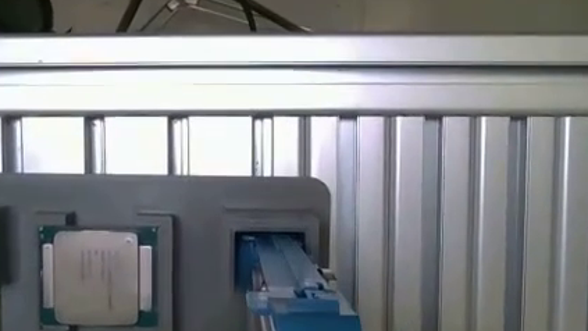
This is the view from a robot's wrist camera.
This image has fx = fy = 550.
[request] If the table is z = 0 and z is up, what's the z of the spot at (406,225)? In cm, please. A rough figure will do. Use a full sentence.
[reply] Relative to the table, the height of the spot at (406,225) is 0 cm.
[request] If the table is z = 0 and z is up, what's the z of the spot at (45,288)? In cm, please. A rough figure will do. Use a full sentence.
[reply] The spot at (45,288) is 2 cm above the table.
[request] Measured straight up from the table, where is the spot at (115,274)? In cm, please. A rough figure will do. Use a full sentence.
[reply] The spot at (115,274) is 2 cm above the table.
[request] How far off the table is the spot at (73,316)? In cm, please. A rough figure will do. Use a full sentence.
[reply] Relative to the table, the height of the spot at (73,316) is 2 cm.
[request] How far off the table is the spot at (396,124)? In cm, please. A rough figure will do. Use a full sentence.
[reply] The spot at (396,124) is 0 cm above the table.
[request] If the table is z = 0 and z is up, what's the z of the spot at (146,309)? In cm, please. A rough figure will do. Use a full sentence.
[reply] Measured up from the table, the spot at (146,309) is at 2 cm.
